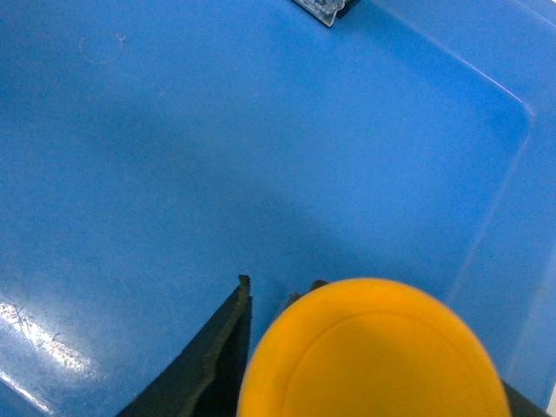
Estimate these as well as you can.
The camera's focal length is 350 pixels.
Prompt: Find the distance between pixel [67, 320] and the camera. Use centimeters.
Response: 10.8 cm

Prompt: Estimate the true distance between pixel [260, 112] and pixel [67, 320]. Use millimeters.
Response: 99 mm

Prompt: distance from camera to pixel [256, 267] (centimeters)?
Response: 12.1 cm

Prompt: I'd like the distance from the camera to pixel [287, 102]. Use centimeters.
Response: 14.4 cm

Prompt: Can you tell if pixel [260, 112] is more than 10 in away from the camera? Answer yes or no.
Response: no

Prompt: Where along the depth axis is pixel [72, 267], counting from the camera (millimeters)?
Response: 112 mm

